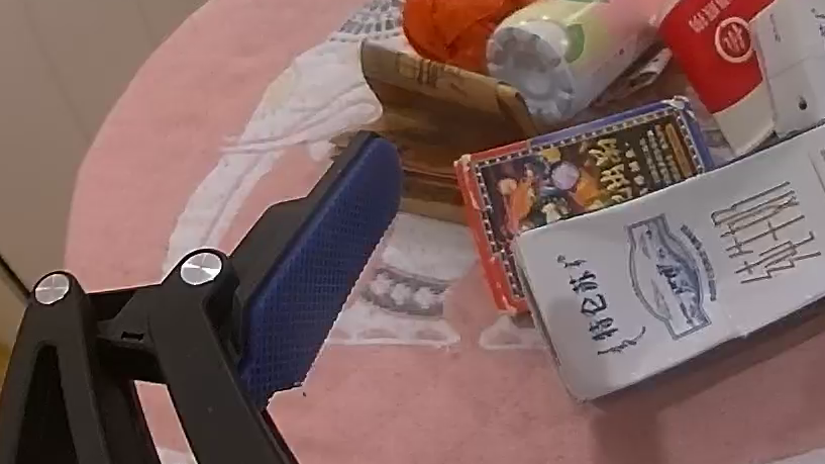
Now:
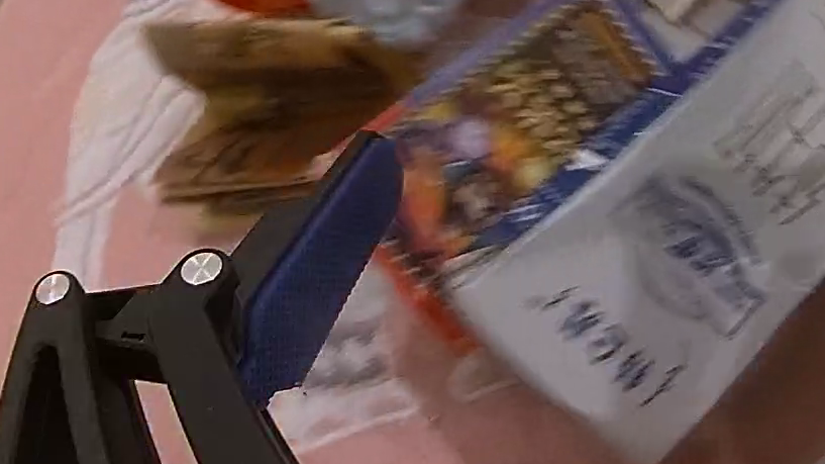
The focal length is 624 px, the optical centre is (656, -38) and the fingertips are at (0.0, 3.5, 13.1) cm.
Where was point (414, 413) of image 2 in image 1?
[445, 345]
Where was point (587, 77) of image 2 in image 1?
[654, 163]
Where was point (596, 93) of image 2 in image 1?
[657, 175]
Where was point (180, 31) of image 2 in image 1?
[389, 55]
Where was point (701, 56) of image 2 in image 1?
[723, 162]
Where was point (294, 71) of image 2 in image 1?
[460, 106]
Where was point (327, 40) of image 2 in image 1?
[492, 91]
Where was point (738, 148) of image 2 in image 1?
[727, 222]
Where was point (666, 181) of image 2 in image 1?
[669, 223]
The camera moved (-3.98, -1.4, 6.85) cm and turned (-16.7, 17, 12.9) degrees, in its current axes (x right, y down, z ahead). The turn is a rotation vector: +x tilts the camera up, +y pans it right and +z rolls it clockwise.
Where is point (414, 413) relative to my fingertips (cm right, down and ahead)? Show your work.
Same point in image 1: (445, 345)
Lens distortion: too large to triangulate
Estimated depth ≈ 11.4 cm
Right of the camera ≈ -5.9 cm
Down from the camera ≈ 11.0 cm
Offset = (right, down, depth) − fingertips = (-5.9, 11.0, 11.4) − (0.0, 3.5, 13.1) = (-5.9, 7.5, -1.7) cm
Between the fingers? no
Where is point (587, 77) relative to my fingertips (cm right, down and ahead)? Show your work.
Same point in image 1: (654, 163)
Lens distortion: small
Without the rotation = (654, 163) rotated by (16.7, -17, -12.9) degrees = (493, -5)
Shift in x = 493 − 587 = -94 px
Pixels from centre = 493 − 656 = -163 px
Depth = (focal length × move right − pixels from centre × move ahead) ÷ shift = (624 × (-3.98) − (-163) × 6.85) ÷ (-94) = (-2483.52 − (-1116.55)) ÷ (-94) = -1366.97 ÷ (-94) = 14.5 cm
Right of the camera = (x − centre x) × depth ÷ focal length = (587 − 656) × 14.5 ÷ 624 = -1.6 cm
Down from the camera = (y − centre y) × depth ÷ focal length = (77 − (-38)) × 14.5 ÷ 624 = 2.7 cm
Offset = (right, down, depth) − fingertips = (-1.6, 2.7, 14.5) − (0.0, 3.5, 13.1) = (-1.6, -0.8, 1.4) cm
Between the fingers? no
